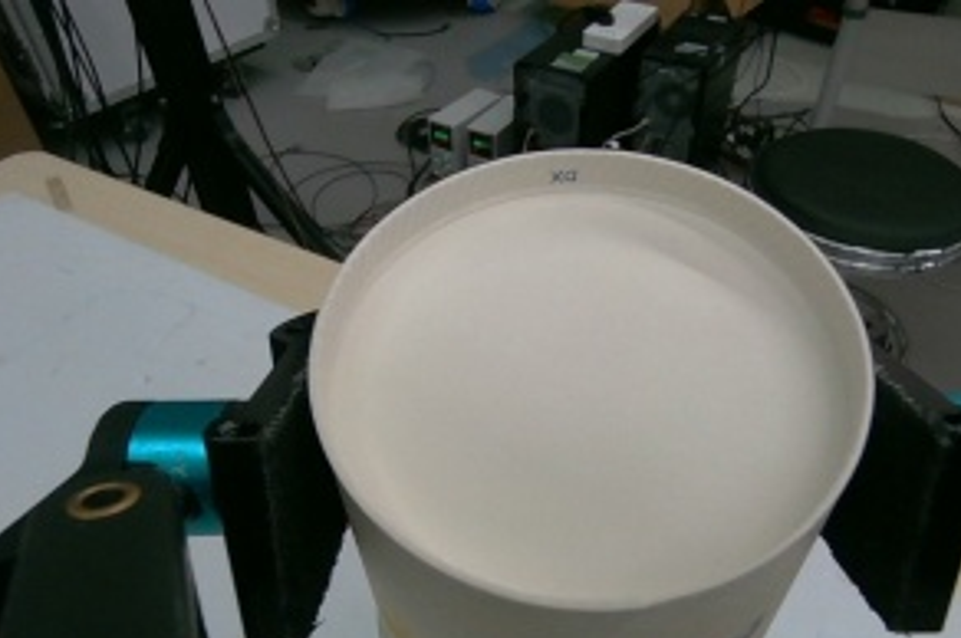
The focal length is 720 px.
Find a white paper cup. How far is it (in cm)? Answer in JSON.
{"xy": [594, 363], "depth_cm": 9.1}
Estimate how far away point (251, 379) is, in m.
0.426
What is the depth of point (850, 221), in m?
0.907
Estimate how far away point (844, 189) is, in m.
0.954
